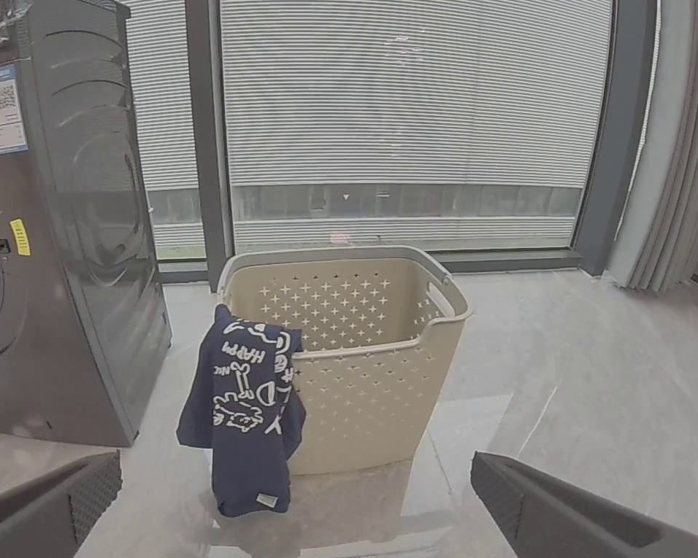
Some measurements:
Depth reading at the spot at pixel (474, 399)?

Approximately 87.6 centimetres

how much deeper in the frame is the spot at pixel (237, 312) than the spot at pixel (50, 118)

Approximately 30.8 centimetres

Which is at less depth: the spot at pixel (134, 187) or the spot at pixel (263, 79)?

The spot at pixel (134, 187)

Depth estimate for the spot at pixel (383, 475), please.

Approximately 68.5 centimetres

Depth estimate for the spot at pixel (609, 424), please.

Approximately 80.4 centimetres

